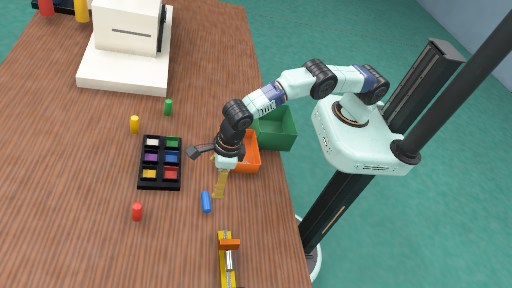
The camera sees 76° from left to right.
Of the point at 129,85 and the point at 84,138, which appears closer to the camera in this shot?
the point at 84,138

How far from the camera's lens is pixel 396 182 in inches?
93.50

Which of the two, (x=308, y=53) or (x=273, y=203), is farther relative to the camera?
(x=308, y=53)

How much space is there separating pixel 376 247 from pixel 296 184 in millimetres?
597

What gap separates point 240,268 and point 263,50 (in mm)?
2636

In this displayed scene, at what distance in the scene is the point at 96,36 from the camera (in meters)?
1.203

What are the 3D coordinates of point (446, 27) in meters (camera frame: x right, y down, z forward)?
(2.976, -1.820, 5.119)

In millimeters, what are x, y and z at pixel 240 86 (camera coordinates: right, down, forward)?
(-66, -245, 1396)

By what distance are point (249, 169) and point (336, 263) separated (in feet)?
3.404

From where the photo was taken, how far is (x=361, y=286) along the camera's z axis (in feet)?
5.702

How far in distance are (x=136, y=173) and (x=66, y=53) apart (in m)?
0.635

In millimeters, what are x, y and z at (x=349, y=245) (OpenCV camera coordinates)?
(541, 587, 1896)

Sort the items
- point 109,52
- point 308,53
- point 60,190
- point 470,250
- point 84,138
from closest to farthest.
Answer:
1. point 60,190
2. point 84,138
3. point 109,52
4. point 470,250
5. point 308,53

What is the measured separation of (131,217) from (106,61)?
64.2cm

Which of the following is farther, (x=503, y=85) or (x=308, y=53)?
(x=503, y=85)

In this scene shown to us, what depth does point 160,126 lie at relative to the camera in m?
1.118

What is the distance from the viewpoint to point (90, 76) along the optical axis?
1.130 m

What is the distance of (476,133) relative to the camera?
3.161 meters

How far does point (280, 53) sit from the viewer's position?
322.6 cm

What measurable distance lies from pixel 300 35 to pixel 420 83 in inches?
115.76

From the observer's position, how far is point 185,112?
1.197 metres

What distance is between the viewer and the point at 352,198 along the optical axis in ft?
3.962

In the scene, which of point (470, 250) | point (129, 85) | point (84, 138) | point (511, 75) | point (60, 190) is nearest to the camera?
point (60, 190)
